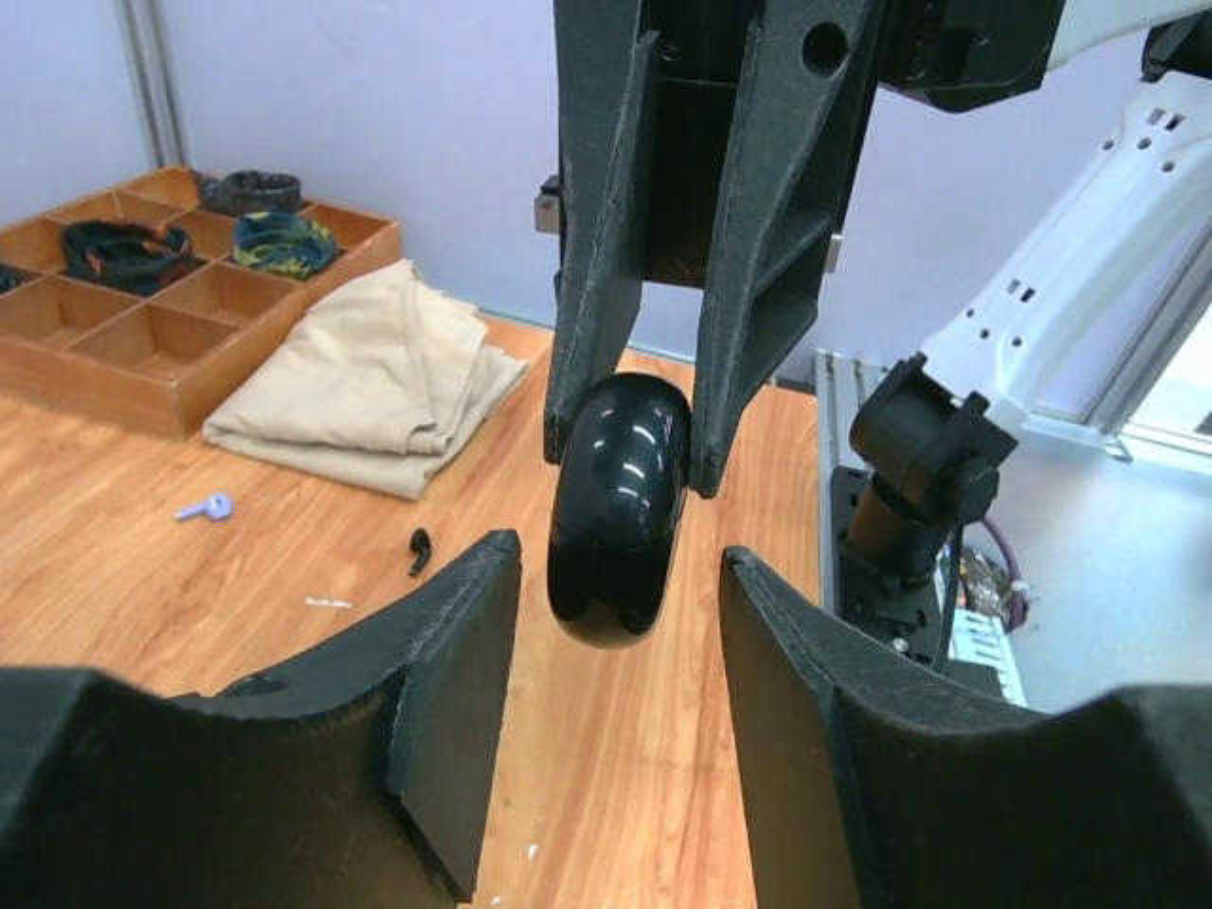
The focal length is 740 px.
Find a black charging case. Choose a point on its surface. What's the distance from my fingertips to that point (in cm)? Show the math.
Where the fingertips would meet: at (613, 553), depth ≈ 14.9 cm
Black charging case: at (618, 497), depth ≈ 11.2 cm
Ahead = object depth − fingertip depth = 11.2 − 14.9 = -3.7 cm
Right of the fingertips ≈ 0.1 cm
Down from the fingertips ≈ -1.3 cm
Total distance = √(ahead² + right² + down²) = √((-3.7)² + 0.1² + (-1.3)²) = 3.9 cm
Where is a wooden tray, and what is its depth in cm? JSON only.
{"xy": [114, 394], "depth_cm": 50.7}
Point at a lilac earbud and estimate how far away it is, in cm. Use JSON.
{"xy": [205, 506], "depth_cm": 46.9}
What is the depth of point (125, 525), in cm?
45.3
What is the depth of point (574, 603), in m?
0.12
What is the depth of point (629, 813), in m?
0.36
